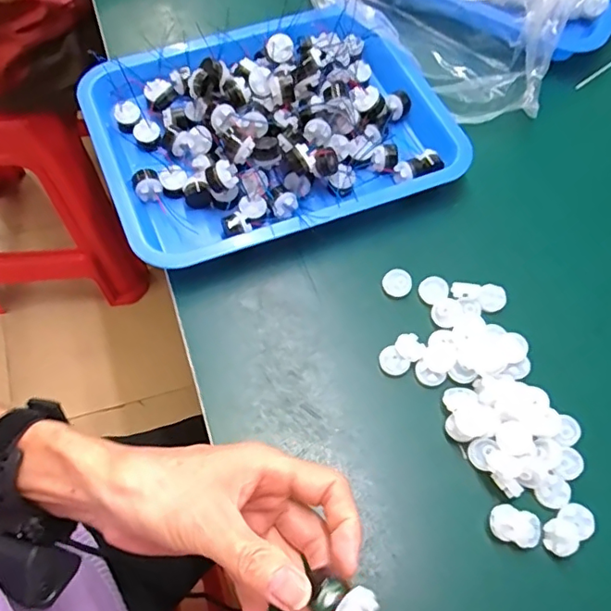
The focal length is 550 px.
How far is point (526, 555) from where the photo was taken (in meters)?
0.336

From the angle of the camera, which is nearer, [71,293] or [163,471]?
[163,471]

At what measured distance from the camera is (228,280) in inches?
16.67

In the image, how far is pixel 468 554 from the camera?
1.101 ft

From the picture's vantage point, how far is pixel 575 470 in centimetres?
35.8

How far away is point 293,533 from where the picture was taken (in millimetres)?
276

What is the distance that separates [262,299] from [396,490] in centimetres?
16.8

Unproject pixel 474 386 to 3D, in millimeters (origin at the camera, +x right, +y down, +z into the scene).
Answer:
(117, 57, 383)

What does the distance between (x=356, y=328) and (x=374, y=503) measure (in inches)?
5.01

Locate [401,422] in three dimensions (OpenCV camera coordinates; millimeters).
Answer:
(66, 81, 375)

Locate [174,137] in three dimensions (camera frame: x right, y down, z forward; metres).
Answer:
(-0.109, -0.139, 0.458)

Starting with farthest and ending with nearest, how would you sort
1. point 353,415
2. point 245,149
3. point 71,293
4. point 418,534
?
point 71,293, point 245,149, point 353,415, point 418,534

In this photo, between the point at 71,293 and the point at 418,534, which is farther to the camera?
the point at 71,293

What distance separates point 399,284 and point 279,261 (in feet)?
0.312

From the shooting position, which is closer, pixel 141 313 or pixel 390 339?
pixel 390 339

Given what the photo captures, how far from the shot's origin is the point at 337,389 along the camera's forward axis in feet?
1.259

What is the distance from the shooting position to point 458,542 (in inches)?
13.33

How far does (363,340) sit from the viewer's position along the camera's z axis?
1.330ft

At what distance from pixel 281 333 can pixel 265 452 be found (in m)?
0.145

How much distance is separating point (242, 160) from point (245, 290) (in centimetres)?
9.8

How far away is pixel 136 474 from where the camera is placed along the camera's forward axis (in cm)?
24.6

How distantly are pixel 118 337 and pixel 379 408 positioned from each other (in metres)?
0.986

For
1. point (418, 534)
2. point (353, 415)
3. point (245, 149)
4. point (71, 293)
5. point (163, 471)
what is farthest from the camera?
point (71, 293)
